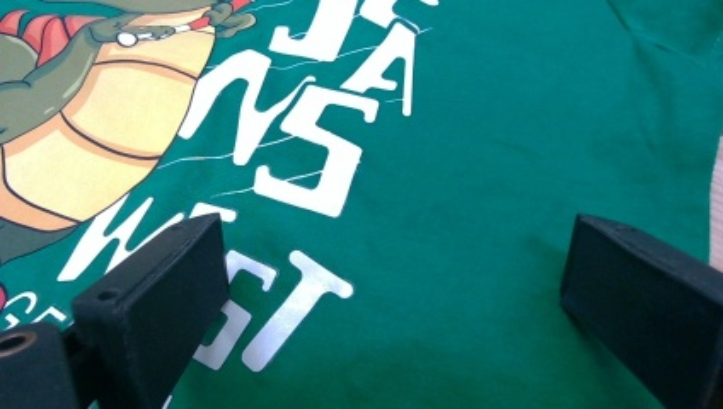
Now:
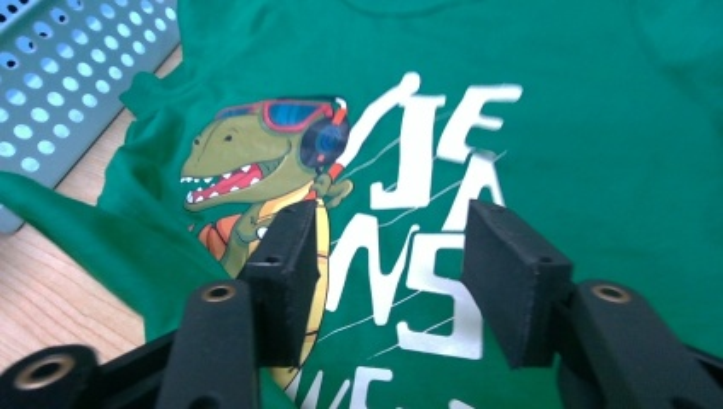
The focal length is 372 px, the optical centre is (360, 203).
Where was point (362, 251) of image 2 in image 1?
[240, 82]
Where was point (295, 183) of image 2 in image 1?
[187, 5]
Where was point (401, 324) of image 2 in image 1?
[262, 168]
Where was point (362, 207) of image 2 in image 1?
[258, 45]
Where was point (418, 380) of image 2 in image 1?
[263, 226]
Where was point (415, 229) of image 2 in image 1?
[310, 79]
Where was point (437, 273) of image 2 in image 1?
[319, 124]
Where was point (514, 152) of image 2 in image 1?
[438, 31]
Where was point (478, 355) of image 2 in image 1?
[337, 213]
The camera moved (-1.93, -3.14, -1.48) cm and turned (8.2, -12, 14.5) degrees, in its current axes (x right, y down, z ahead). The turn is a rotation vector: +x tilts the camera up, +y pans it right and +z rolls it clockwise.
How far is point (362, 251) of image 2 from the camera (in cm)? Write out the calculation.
In image 1: (240, 82)
Lens distortion: small
Without the rotation = (240, 82) rotated by (-8.2, 12, -14.5) degrees = (306, 164)
Disparity in y = 164 − 251 = -87 px
Pixels from centre = 164 − 203 = -39 px
Depth = (focal length × move down − pixels from centre × move ahead) / disparity = (372 × (-3.14) − (-39) × (-1.48)) / (-87) = (-1168.08 − 57.72) / (-87) = -1225.8 / (-87) = 14.1 cm
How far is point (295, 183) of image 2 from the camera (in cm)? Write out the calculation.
In image 1: (187, 5)
Lens distortion: small
Without the rotation = (187, 5) rotated by (-8.2, 12, -14.5) degrees = (249, 114)
Disparity in y = 114 − 183 = -69 px
Pixels from centre = 114 − 203 = -89 px
Depth = (focal length × move down − pixels from centre × move ahead) / disparity = (372 × (-3.14) − (-89) × (-1.48)) / (-69) = (-1168.08 − 131.72) / (-69) = -1299.8 / (-69) = 18.8 cm
